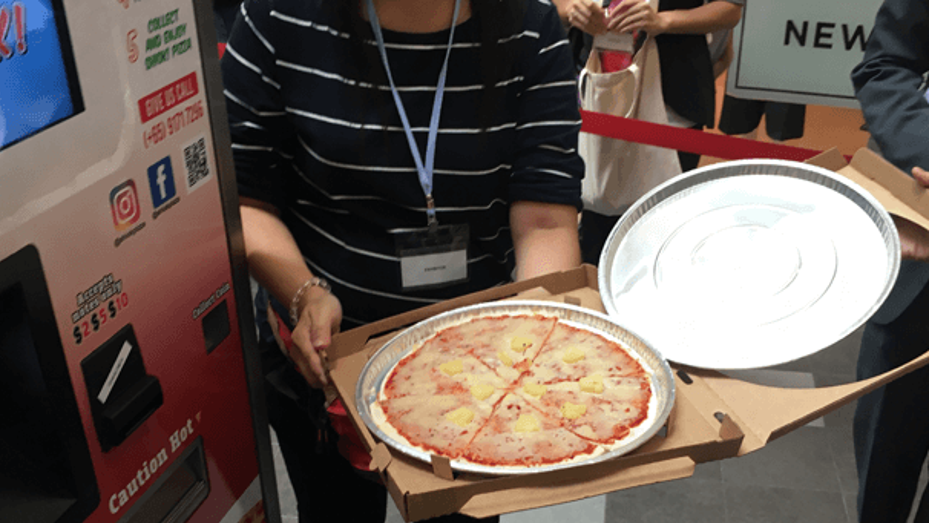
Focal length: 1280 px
**Question:** Longest side of the pizza @ (x=515, y=394) — how long in meters?
**Answer:** 0.32

**Question:** What gripper opening do I need for the id card holder @ (x=433, y=255) in meters?
**Answer:** 0.08

**Question:** whats closer to the camera the id card holder @ (x=433, y=255) or the beige handbag @ (x=618, y=155)
**Answer:** id card holder

